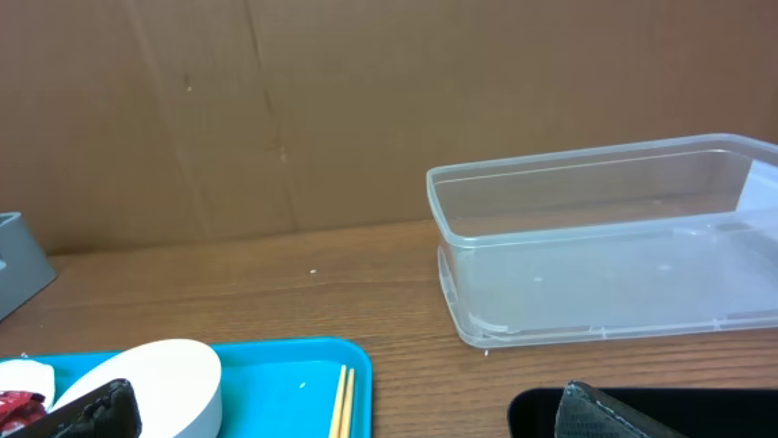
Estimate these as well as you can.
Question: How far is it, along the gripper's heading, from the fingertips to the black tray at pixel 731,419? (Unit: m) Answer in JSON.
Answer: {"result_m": 0.114}

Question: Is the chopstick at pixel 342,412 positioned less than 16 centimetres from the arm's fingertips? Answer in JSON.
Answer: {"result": false}

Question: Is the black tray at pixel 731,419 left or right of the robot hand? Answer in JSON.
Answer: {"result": "right"}

